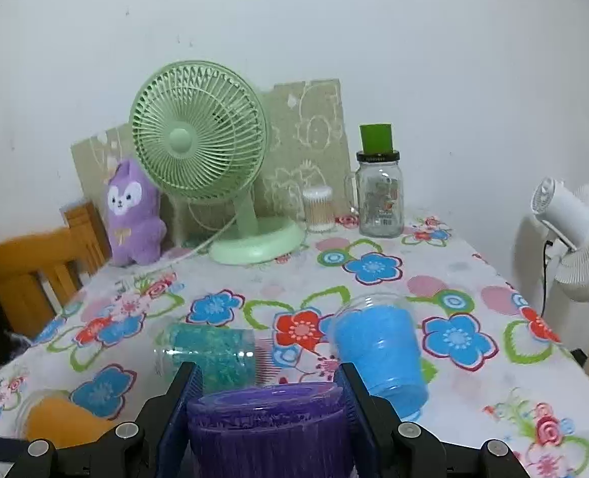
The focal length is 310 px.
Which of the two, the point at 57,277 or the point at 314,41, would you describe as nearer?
the point at 314,41

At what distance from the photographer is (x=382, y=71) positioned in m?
0.540

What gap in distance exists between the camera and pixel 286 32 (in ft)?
1.673

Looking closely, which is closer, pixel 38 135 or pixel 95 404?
pixel 95 404

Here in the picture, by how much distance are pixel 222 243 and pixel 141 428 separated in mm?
474

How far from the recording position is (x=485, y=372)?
0.718 feet

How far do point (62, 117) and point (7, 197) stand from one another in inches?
12.04

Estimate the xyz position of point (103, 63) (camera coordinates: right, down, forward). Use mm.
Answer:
(-389, -402, 503)

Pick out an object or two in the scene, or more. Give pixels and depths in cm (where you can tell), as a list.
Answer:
- white fan (588, 239)
- green lid (375, 139): 46.4 cm
- purple plush toy (133, 213): 53.3 cm
- green desk fan (199, 148): 38.0 cm

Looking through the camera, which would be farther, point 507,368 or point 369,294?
point 369,294

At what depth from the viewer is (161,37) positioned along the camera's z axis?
0.496 meters

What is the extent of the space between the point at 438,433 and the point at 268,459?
0.181 metres

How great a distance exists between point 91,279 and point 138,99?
0.376 meters

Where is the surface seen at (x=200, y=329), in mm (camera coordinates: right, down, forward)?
(-76, 73, 236)

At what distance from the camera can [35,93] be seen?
50.0 centimetres

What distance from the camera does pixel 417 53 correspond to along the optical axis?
52.2 cm

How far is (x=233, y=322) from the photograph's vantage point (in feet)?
1.133

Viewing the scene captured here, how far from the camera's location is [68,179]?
1.937ft
